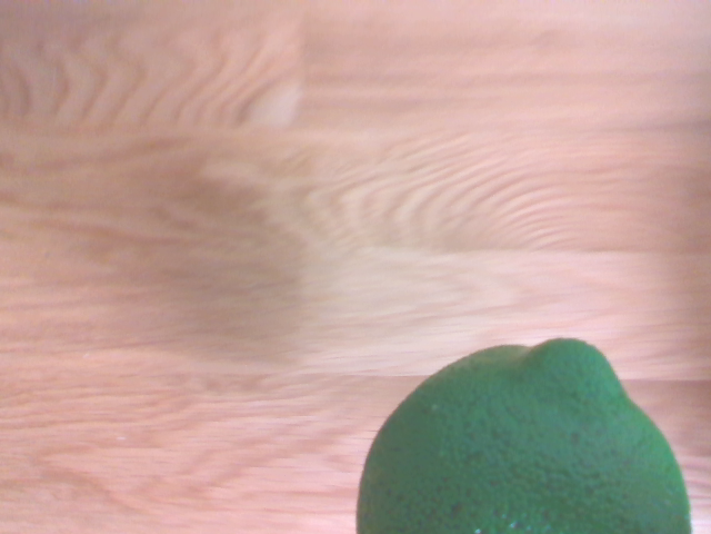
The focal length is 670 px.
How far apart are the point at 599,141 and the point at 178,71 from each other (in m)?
0.193

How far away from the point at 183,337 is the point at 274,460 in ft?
0.213

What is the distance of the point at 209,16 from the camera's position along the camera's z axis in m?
0.309

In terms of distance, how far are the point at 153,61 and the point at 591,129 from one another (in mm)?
201

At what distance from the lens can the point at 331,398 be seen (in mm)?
289

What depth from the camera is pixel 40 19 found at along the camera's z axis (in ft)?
1.006

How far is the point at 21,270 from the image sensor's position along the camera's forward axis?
0.959ft

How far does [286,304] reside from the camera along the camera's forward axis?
29.6cm

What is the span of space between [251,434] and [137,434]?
47mm

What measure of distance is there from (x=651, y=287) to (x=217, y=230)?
19.2 centimetres

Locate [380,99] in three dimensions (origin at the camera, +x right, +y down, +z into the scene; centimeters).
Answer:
(1.1, -7.4, 30.8)

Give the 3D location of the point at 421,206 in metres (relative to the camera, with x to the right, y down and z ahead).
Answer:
(0.029, -0.025, 0.306)

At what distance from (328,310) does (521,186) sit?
105 mm

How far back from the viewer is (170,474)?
28.2 cm

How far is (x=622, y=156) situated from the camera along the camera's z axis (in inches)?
12.03

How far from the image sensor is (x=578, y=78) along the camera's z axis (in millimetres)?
308

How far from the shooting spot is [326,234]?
0.990ft

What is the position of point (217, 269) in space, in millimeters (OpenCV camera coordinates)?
(-62, 4, 297)
